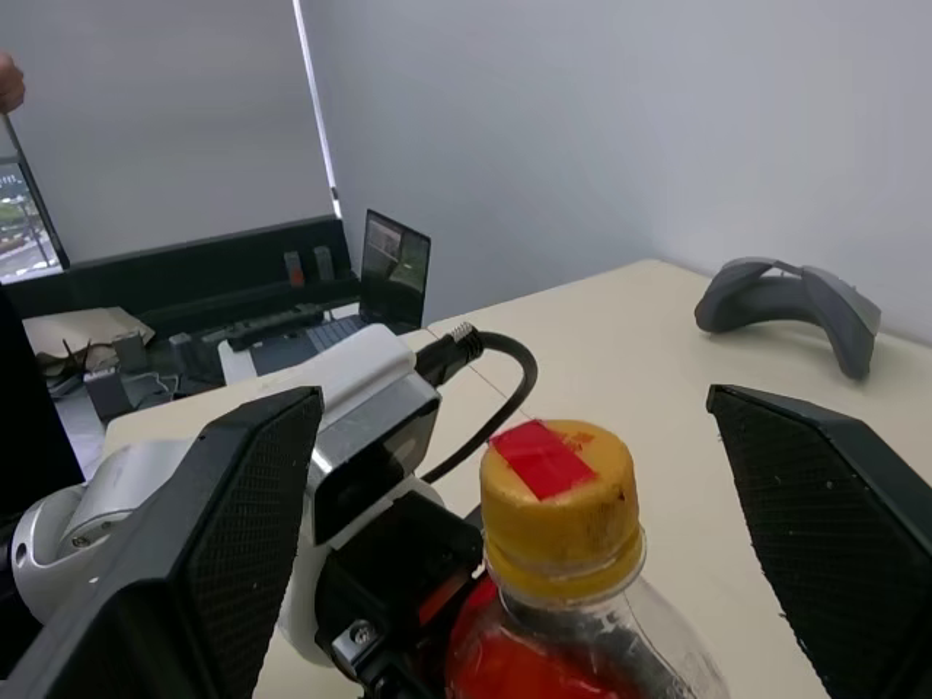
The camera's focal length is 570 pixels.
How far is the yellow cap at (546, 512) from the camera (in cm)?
9.6
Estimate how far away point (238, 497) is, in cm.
6.8
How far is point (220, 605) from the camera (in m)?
0.064
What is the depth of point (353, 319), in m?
1.032
